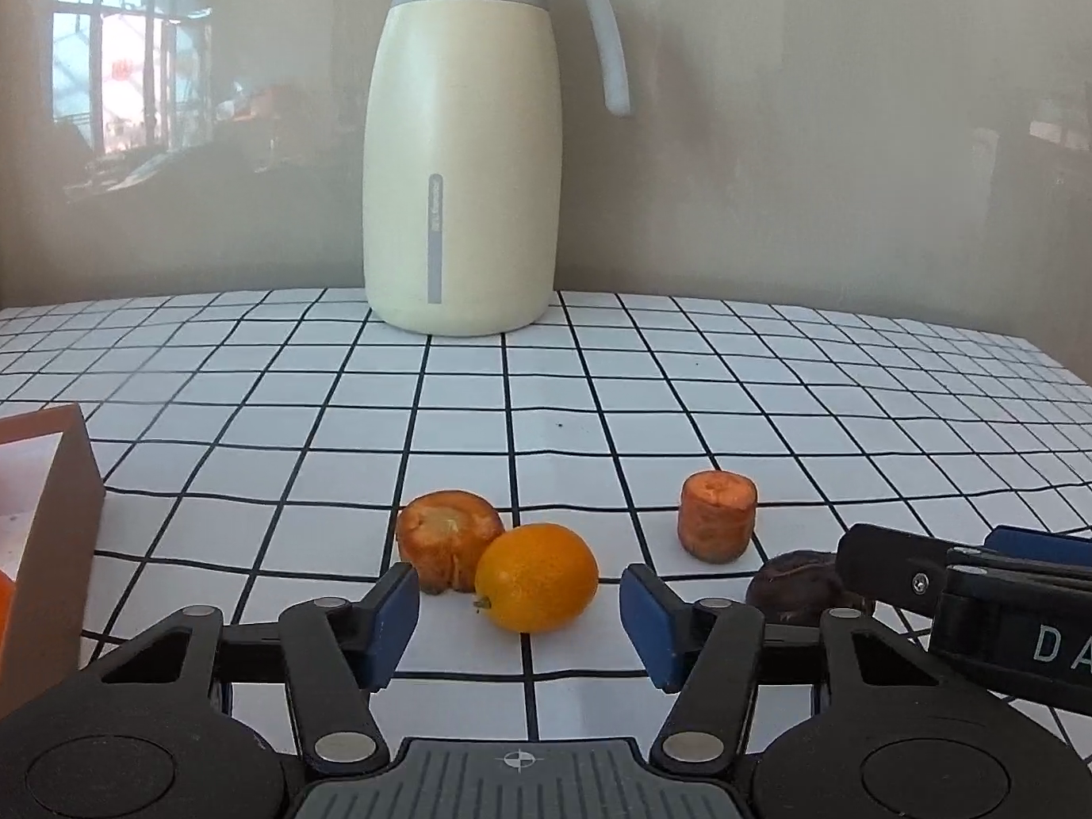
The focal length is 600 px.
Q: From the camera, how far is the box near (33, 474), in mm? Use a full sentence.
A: From the lens, the box near (33, 474) is about 183 mm away.
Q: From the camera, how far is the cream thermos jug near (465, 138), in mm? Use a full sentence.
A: From the lens, the cream thermos jug near (465, 138) is about 311 mm away.
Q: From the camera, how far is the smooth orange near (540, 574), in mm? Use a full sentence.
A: From the lens, the smooth orange near (540, 574) is about 164 mm away.
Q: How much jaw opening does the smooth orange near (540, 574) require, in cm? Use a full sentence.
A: The physical width of the smooth orange near (540, 574) comes out to 3.5 cm.
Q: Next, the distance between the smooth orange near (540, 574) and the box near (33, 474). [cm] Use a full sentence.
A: Measured in 3D, the distance from the smooth orange near (540, 574) to the box near (33, 474) is 20.8 cm.
